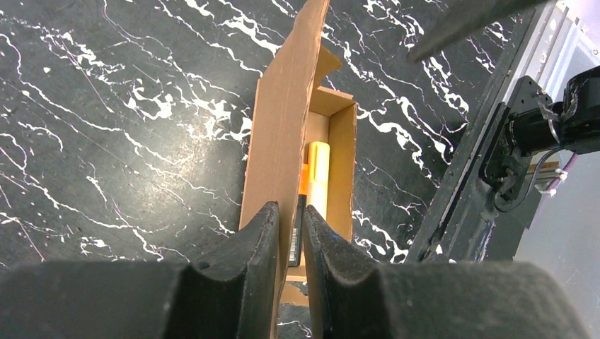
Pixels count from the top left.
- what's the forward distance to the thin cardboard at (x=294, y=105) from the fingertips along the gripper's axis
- 4.2 cm
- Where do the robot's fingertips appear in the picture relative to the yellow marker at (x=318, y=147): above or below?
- below
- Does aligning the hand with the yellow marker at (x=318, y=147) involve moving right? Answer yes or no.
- yes
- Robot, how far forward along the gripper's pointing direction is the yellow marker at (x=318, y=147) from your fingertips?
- 15.0 cm
